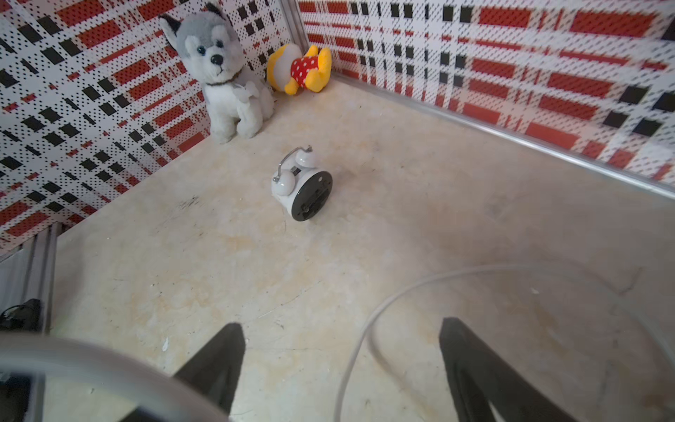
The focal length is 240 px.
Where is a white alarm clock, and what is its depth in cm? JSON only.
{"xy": [301, 183], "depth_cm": 31.3}
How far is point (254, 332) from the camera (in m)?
0.30
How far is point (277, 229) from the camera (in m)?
0.38
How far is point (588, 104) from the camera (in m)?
0.33
